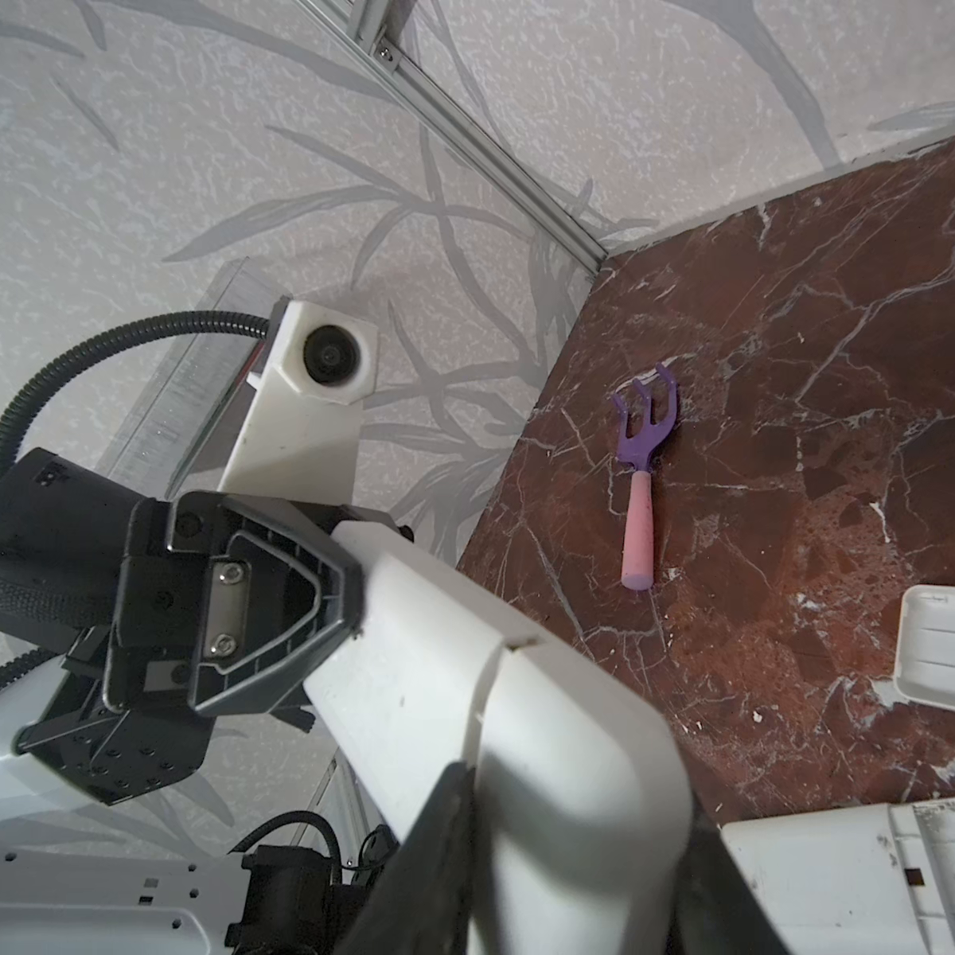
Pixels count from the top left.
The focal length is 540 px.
(1) I need the distance from the fingertips to the purple fork at <637, 446>. I need it in inches.
Solution: 17.3
